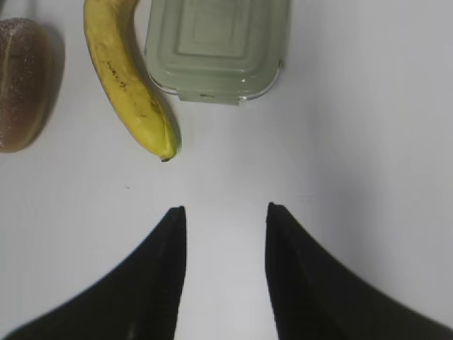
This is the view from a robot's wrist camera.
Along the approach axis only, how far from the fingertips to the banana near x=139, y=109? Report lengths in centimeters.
16.4 cm
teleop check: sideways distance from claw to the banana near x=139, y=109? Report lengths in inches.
left by 2.5 in
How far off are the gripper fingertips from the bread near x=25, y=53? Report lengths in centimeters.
24.4 cm
